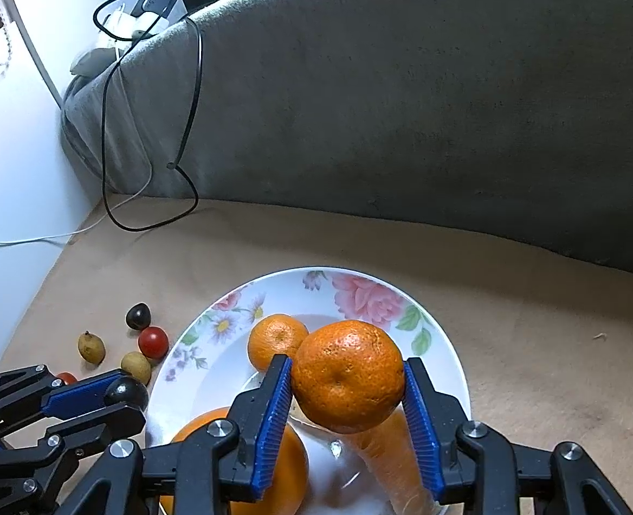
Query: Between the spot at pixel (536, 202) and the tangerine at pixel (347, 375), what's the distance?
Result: ~16.2 cm.
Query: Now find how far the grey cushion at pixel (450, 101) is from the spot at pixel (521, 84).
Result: ~4.1 cm.
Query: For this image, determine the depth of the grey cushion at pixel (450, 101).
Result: ~15.6 cm.
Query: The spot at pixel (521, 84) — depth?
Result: ~12.6 cm.
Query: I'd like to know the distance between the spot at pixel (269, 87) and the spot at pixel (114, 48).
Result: ~24.2 cm.
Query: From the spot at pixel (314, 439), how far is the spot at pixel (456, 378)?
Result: ~8.1 cm.
